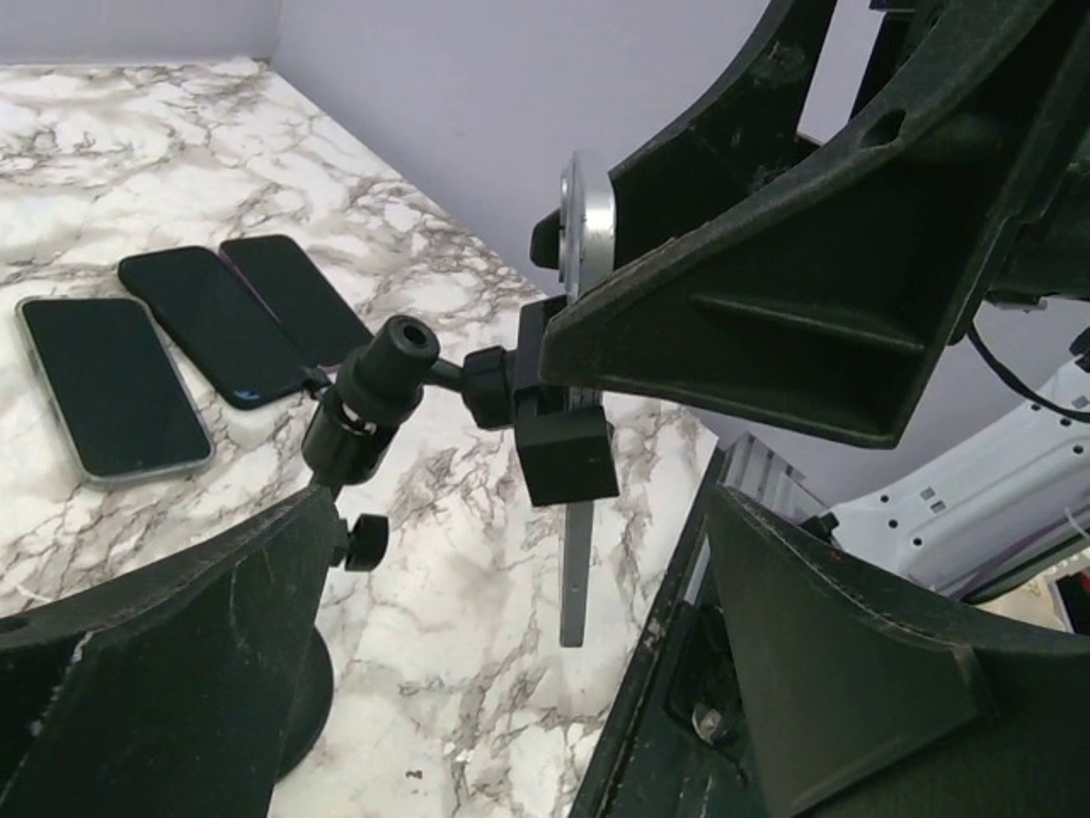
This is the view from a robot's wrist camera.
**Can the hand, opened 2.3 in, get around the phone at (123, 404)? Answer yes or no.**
No.

